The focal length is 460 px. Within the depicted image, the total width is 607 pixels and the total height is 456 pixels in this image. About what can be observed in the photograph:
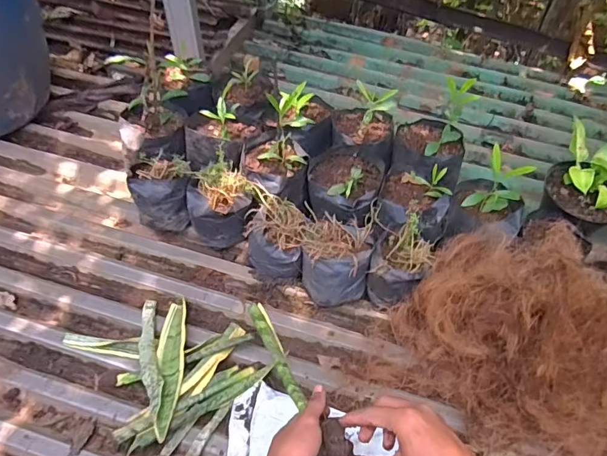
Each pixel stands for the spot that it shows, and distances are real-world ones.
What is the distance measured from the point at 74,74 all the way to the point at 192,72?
0.472m

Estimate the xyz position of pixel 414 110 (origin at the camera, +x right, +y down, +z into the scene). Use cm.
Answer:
(32.1, -33.4, 132.3)

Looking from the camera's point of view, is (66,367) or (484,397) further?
(66,367)

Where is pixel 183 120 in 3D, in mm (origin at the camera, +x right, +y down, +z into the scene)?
(-268, -242, 1085)

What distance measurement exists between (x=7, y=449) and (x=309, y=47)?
1302 millimetres

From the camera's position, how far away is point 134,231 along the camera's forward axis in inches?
40.71

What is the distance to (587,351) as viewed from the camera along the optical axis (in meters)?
0.638

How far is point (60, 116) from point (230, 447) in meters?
0.971

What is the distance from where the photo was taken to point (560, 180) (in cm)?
94.1

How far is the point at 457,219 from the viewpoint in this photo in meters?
0.903

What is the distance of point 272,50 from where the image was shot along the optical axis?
4.797 ft

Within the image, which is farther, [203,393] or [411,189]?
[411,189]

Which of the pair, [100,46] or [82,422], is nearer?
[82,422]

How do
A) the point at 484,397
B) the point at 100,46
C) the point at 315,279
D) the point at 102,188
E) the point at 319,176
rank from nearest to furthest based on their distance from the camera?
the point at 484,397 < the point at 315,279 < the point at 319,176 < the point at 102,188 < the point at 100,46

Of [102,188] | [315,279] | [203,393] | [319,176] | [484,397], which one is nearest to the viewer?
[484,397]

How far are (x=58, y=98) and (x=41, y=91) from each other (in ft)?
0.135

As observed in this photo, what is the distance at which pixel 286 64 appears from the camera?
4.702 feet

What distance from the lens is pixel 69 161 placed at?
1151 millimetres

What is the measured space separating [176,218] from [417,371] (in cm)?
57.4

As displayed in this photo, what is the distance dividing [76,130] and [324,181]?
0.701m

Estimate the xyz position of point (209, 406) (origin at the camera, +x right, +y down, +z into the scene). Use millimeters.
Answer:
(-151, 288, 742)

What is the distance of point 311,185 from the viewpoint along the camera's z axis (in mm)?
949

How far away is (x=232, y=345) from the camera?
0.809 metres
